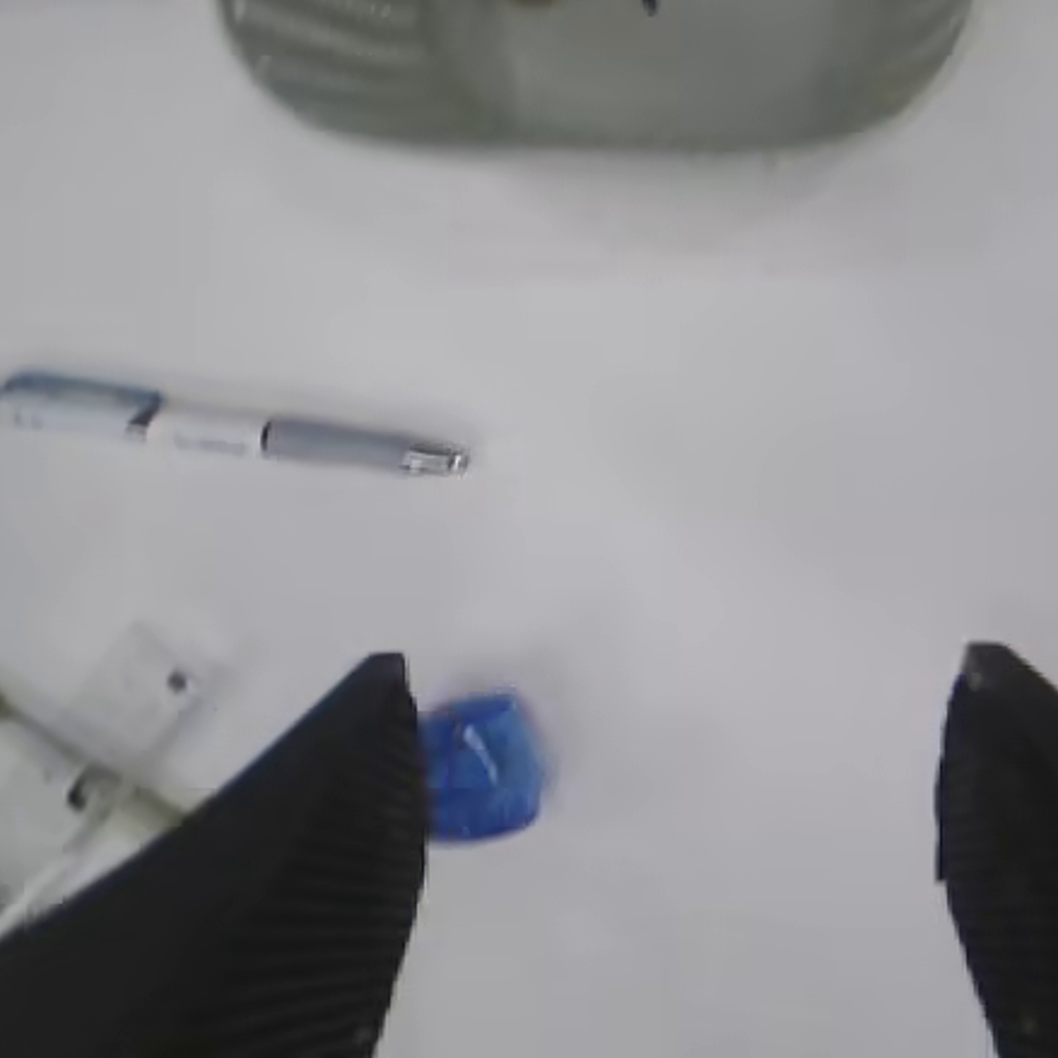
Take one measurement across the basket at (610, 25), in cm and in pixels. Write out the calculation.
Physical span ≈ 16.1 cm
Edge pixels: (225, 26), (962, 26)
Span in the image = 962 - 225 = 737 px
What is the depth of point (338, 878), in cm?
9.3
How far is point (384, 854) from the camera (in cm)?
10.4
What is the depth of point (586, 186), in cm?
32.2
